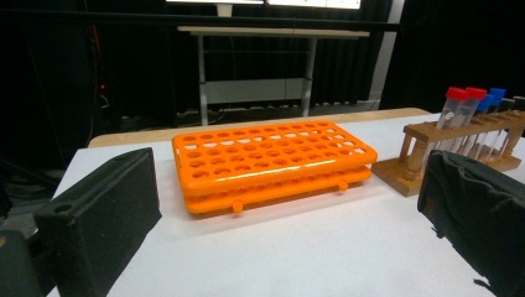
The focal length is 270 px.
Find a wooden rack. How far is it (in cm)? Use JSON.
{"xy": [398, 170], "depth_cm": 37.1}
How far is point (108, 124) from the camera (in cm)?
160.0
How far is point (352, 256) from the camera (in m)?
0.254
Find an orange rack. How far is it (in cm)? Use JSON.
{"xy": [245, 165], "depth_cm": 30.2}
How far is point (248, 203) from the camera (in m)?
0.296
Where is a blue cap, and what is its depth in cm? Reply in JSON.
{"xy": [485, 102], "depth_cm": 33.9}
